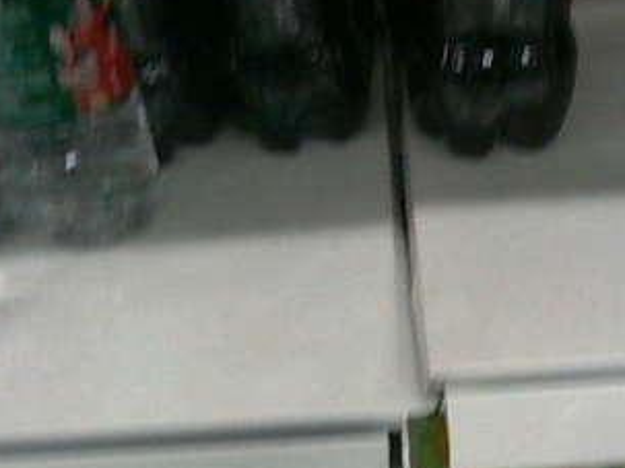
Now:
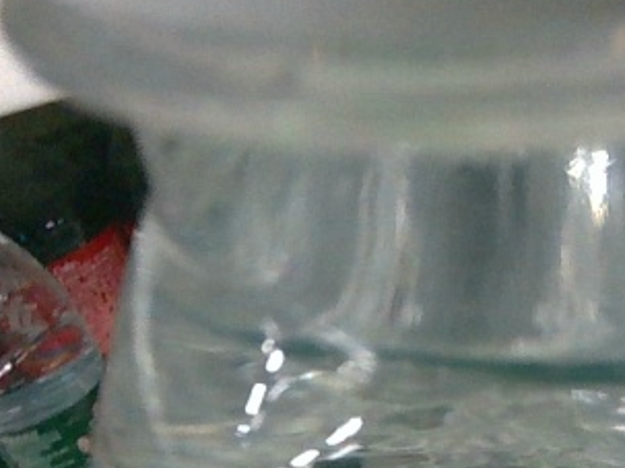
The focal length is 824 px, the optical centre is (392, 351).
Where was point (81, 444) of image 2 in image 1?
[54, 38]
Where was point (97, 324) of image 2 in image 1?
out of view
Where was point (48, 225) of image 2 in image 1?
out of view
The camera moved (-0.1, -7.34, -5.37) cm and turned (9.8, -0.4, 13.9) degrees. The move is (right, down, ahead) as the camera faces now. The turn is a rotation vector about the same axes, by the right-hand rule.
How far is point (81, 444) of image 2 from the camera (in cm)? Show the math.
Same point in image 1: (54, 38)
Lens distortion: small
Corrected for the turn = (54, 38) rotated by (-9.8, 0.4, -13.9) degrees = (28, 274)
Disparity in y = 274 - 444 = -170 px
Pixels from centre = 274 - 351 = -77 px
Depth = (focal length × move down - pixels from centre × move ahead) / disparity = (824 × (-7.34) - (-77) × (-5.37)) / (-170) = (-6048.16 - 413.49) / (-170) = -6461.65 / (-170) = 38.0 cm
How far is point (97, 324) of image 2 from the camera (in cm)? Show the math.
Same point in image 1: out of view, so can't triangulate
Depth by eye ≈ 39.7 cm
